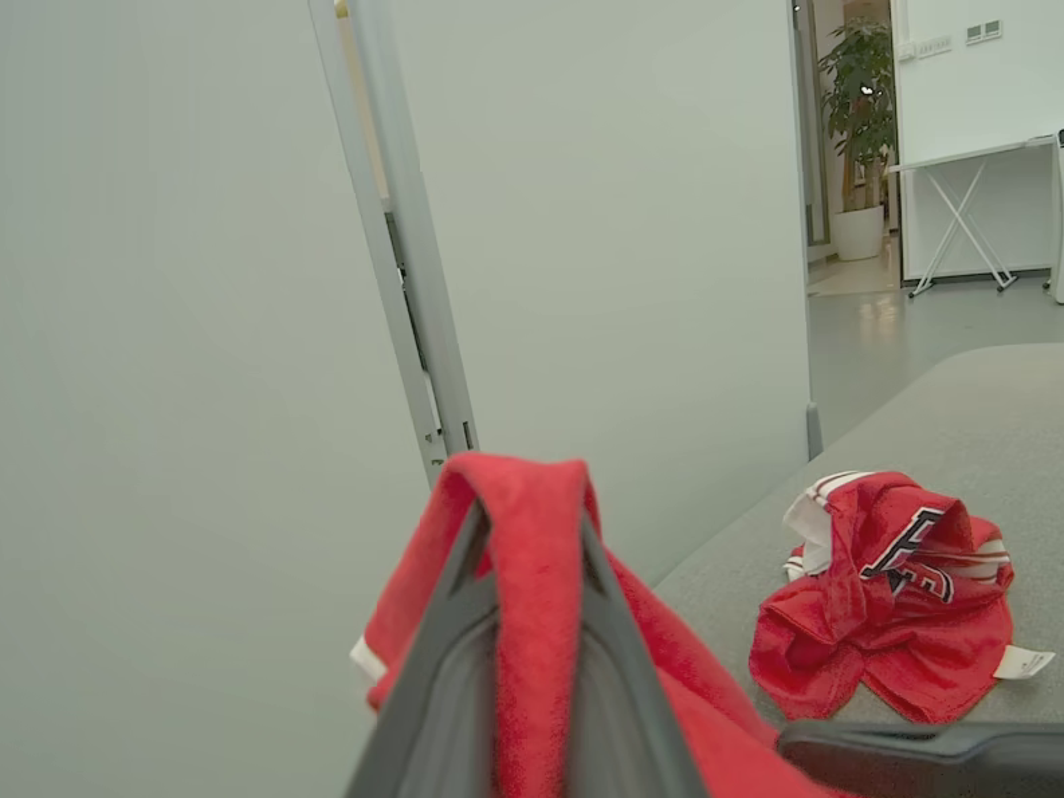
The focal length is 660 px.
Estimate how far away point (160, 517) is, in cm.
52.8
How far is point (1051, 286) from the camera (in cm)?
267.1
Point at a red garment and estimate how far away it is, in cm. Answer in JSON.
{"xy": [890, 618], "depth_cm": 45.4}
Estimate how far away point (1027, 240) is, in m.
2.888
